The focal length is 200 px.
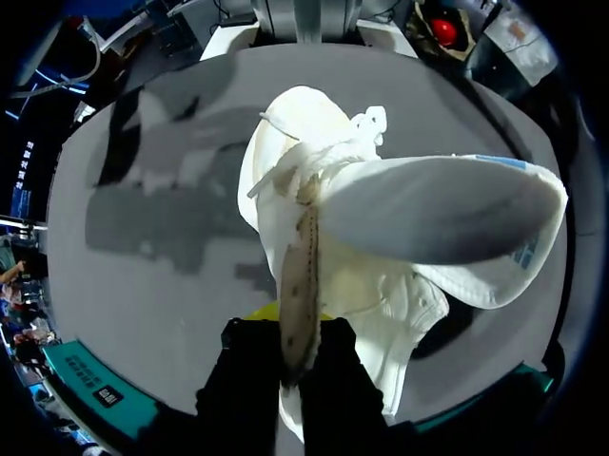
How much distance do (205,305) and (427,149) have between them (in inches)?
12.59

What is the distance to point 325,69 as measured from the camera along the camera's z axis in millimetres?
215

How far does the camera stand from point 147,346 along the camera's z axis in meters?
0.20

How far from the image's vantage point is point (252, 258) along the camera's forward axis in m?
0.20

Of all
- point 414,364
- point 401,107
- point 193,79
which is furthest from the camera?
point 193,79

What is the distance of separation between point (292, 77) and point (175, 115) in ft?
0.58

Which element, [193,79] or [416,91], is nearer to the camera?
[416,91]

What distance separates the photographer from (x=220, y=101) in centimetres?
22.1

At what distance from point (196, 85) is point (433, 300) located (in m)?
0.43

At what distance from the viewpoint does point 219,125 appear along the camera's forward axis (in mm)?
216

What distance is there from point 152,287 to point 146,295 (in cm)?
2.2

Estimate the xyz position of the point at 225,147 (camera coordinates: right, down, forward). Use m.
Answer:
(-0.084, -0.092, 0.212)

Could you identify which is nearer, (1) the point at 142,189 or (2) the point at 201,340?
(2) the point at 201,340

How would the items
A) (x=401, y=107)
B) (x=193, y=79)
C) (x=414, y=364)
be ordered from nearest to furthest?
(x=414, y=364), (x=401, y=107), (x=193, y=79)

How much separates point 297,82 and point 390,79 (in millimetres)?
135

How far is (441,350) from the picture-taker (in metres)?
0.17

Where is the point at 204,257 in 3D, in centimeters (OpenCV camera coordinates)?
(-10.1, 3.4, 20.2)

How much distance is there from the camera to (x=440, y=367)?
16.6 centimetres

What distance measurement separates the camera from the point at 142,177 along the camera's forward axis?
220mm

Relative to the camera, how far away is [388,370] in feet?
0.56

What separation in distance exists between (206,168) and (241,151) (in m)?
0.04

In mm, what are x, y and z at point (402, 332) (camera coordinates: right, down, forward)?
(118, 119, 179)

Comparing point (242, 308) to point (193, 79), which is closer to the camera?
point (242, 308)
